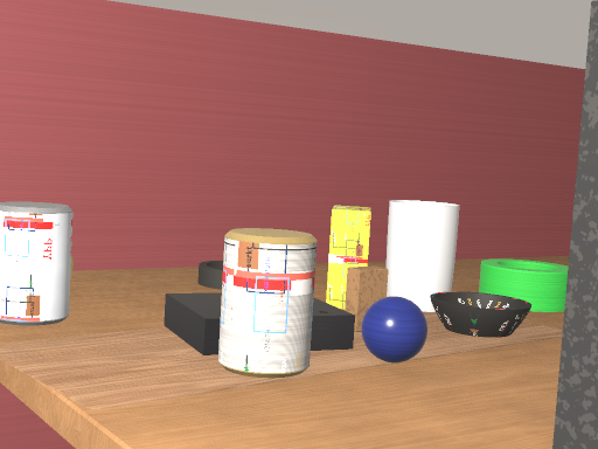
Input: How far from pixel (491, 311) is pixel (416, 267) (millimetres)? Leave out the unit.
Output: 152
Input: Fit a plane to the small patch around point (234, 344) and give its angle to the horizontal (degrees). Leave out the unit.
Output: 90
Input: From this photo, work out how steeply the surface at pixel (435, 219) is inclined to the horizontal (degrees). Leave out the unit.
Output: 90
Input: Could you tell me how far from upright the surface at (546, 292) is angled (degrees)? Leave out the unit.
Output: 0
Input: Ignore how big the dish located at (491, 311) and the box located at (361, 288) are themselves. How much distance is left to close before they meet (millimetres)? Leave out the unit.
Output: 52
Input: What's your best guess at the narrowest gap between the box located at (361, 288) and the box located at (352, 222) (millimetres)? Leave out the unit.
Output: 80
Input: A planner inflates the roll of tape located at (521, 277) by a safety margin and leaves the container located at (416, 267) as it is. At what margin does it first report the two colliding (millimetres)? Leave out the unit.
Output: 66
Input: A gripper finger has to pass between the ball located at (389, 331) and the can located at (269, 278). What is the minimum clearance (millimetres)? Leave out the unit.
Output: 53
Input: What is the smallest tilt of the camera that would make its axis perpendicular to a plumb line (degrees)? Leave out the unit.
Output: 5
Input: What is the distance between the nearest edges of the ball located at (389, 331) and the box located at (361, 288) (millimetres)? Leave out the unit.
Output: 90
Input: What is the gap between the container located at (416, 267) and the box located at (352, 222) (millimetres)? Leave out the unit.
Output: 21
